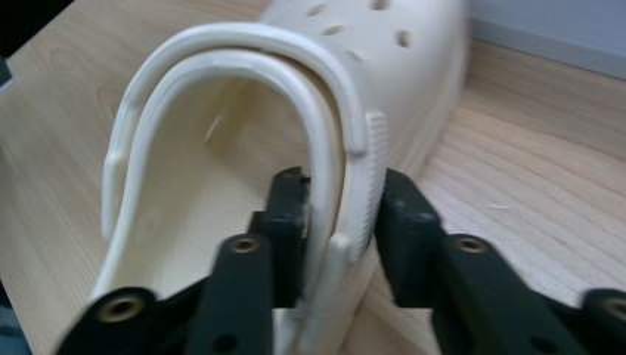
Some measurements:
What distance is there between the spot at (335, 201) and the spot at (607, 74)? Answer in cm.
16.1
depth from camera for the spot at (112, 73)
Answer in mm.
260
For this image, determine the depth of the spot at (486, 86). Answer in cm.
16.8
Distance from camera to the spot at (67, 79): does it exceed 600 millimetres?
No
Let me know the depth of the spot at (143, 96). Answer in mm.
104
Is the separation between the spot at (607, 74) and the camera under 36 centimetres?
Yes
